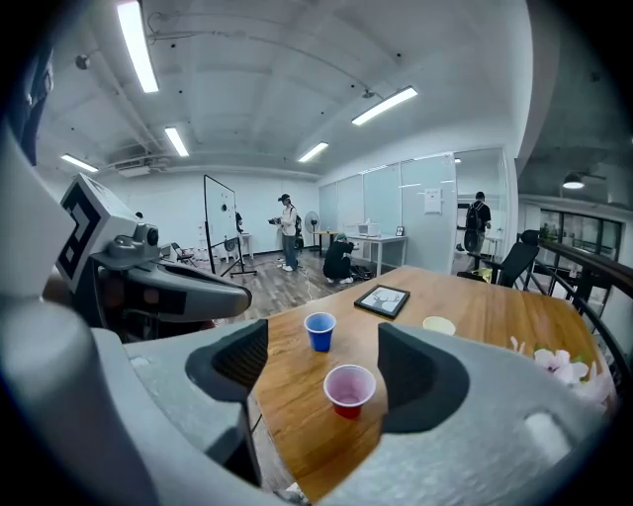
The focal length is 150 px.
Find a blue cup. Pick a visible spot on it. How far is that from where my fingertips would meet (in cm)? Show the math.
Where the fingertips would meet: at (310, 319), depth ≈ 10.7 cm
Blue cup: at (319, 325), depth ≈ 36.6 cm
Ahead = object depth − fingertip depth = 36.6 − 10.7 = 25.9 cm
Right of the fingertips ≈ 0.7 cm
Down from the fingertips ≈ 14.7 cm
Total distance = √(ahead² + right² + down²) = √(25.9² + 0.7² + 14.7²) = 29.8 cm
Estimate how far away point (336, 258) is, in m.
2.397
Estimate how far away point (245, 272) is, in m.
2.979
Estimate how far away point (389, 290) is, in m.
0.604
